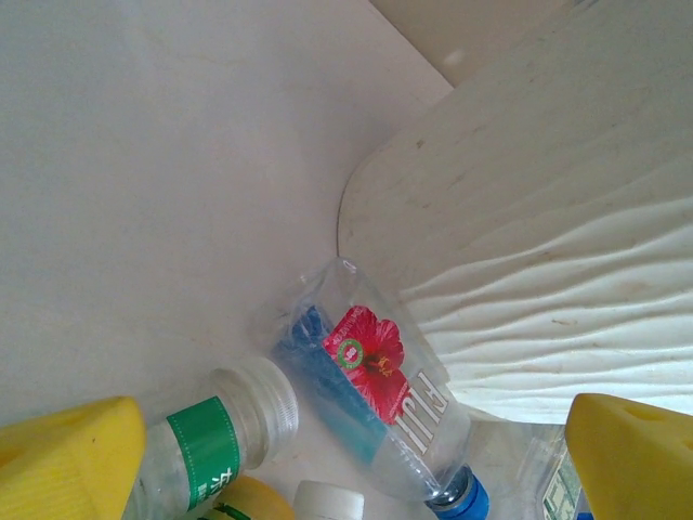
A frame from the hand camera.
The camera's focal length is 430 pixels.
[request] Depth order question: does the green-labelled bottle at (x=216, y=439) come after the red-flower bottle at (x=378, y=402) going away from the camera?
[A] Yes [B] No
[reply] B
[request] How far is the spot at (x=639, y=176) from where the picture was taken?
[A] 14.7 cm [B] 26.3 cm
[reply] A
[request] Can you tell if the spot at (x=652, y=139) is closer to the camera than the spot at (x=327, y=103)?
[A] No [B] Yes
[reply] B
[request] does the tabletop at (x=140, y=196) sit closer to the lens than the spot at (x=118, y=459) does
[A] Yes [B] No
[reply] B
[request] Would you say the spot at (x=471, y=134) sits under 8 cm away from the camera?
[A] No [B] Yes
[reply] A
[request] Report the point-to-point distance between the tabletop at (x=140, y=196) and the red-flower bottle at (x=378, y=402).
[A] 4.5 cm [B] 8.1 cm [C] 14.4 cm
[reply] C
